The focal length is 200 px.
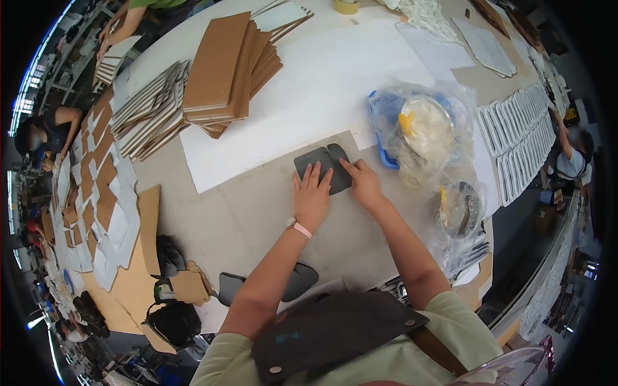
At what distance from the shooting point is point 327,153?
496 millimetres

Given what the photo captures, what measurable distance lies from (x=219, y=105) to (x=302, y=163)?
0.250 m

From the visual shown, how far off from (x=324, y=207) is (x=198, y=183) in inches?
14.40

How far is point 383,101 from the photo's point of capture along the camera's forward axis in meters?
0.367

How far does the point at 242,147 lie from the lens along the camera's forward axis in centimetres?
51.4

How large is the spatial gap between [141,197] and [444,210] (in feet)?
3.029

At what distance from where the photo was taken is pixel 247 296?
0.305 meters

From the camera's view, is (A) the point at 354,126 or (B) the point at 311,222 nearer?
(B) the point at 311,222

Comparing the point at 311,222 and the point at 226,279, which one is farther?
the point at 226,279

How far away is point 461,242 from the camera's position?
0.408 m

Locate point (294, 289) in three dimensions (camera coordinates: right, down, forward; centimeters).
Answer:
(-2.5, 24.6, 49.5)

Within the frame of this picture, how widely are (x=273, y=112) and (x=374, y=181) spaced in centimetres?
32.1

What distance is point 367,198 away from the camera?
42.9 cm

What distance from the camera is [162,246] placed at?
470 mm

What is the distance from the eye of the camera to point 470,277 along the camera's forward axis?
51.1 cm

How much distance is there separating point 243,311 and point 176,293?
41.9cm

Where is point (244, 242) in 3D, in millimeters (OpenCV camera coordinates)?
(-162, 124, 520)

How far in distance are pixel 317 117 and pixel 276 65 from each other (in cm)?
19.7

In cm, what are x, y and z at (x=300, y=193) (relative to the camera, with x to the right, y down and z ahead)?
(-0.8, -0.9, 45.2)

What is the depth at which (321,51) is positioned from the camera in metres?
0.483
